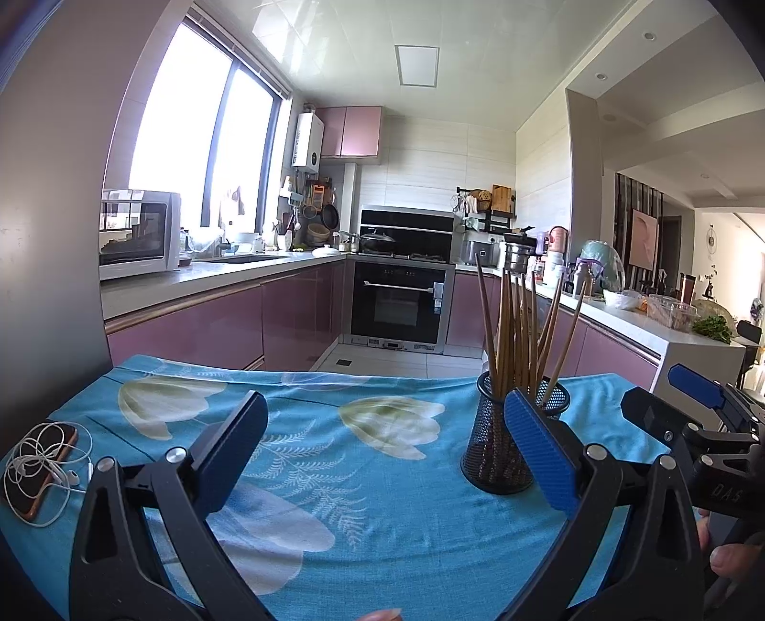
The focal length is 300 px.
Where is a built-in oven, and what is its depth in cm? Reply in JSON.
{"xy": [399, 300], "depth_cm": 251.4}
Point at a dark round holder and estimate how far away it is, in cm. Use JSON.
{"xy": [492, 464], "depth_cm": 22.7}
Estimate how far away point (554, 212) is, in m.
1.82
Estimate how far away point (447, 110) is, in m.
2.38
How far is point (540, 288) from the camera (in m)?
1.38
